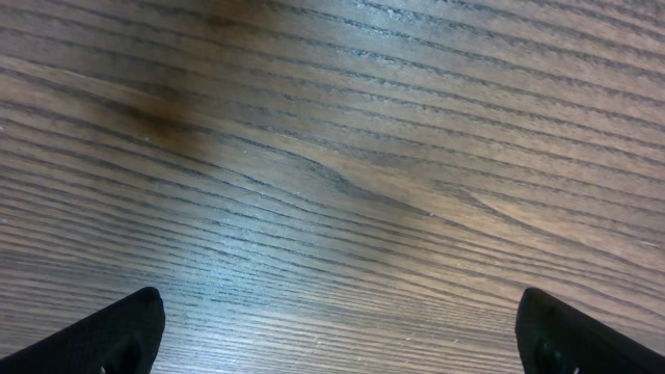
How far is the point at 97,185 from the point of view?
0.121m

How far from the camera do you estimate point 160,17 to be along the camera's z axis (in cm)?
10.2

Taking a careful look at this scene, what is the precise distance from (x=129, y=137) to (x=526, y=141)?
0.151 m

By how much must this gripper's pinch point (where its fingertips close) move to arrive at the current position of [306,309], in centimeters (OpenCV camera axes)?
(-1.2, 2.3, 6.4)

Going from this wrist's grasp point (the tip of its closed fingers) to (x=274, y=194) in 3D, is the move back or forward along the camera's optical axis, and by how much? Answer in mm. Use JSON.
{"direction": "forward", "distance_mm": 37}

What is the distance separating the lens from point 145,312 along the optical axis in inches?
3.21

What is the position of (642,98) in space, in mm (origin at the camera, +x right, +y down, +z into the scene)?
(125, -37, 136)

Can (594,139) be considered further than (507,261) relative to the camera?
No

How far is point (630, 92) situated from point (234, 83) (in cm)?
15.4

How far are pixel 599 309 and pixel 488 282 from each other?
0.257ft

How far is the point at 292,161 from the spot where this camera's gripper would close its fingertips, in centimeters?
5.6

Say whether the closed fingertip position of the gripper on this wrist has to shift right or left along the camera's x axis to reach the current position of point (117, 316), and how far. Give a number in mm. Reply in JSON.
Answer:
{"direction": "left", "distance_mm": 47}

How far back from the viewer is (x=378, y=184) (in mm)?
136

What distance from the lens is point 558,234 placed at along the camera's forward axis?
0.526 ft

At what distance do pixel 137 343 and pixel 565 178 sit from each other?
168mm

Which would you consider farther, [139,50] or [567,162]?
[567,162]

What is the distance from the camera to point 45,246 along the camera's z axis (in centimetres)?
12.8

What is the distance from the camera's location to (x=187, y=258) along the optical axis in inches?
5.46

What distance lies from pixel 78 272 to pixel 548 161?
0.200 m

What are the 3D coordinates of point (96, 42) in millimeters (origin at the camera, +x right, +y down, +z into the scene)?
(-73, -45, 102)

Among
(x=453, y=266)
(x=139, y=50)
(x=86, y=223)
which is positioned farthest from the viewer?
(x=453, y=266)

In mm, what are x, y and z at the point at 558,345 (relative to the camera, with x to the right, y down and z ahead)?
(50, 35, 75)

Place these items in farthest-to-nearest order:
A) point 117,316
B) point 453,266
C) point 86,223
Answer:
point 453,266
point 86,223
point 117,316

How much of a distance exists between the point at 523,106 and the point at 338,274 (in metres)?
0.103

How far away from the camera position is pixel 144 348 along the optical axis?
8.3 centimetres

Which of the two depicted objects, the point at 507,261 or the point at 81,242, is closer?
the point at 81,242

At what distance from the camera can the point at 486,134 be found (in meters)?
0.133
